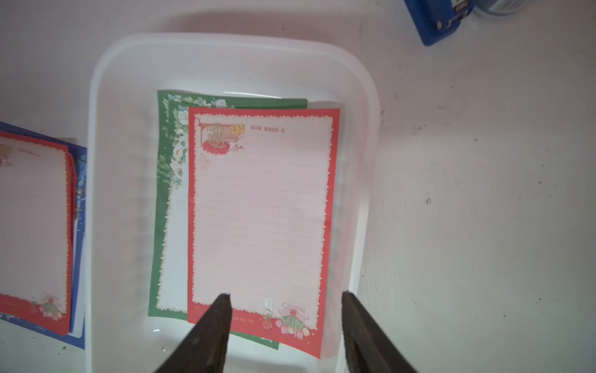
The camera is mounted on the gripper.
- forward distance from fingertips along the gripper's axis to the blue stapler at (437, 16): 6.9in
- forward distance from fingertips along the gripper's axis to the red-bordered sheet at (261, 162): 6.6in
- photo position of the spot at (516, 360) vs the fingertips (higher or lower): lower
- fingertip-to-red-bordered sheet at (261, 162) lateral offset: left by 1.3in
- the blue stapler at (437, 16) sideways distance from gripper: right by 5.4in
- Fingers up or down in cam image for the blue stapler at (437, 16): up
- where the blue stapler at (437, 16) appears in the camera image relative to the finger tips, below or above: above
